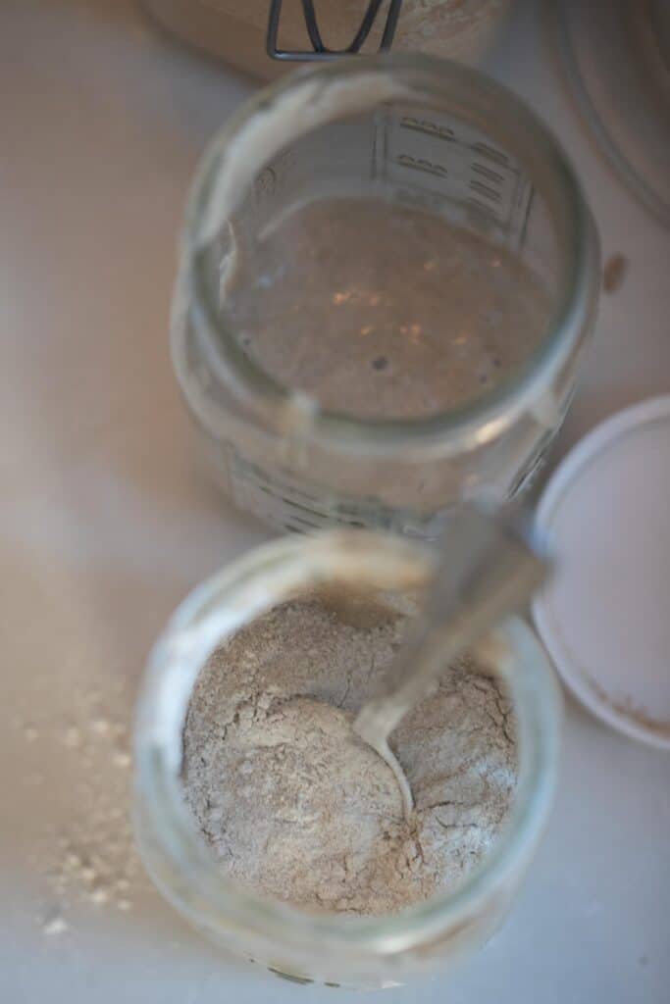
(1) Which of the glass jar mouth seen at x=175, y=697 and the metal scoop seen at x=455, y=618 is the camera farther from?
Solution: glass jar mouth
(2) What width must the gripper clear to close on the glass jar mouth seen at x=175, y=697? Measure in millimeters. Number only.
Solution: 89
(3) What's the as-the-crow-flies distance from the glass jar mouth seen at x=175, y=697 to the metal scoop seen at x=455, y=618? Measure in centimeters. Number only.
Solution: 8
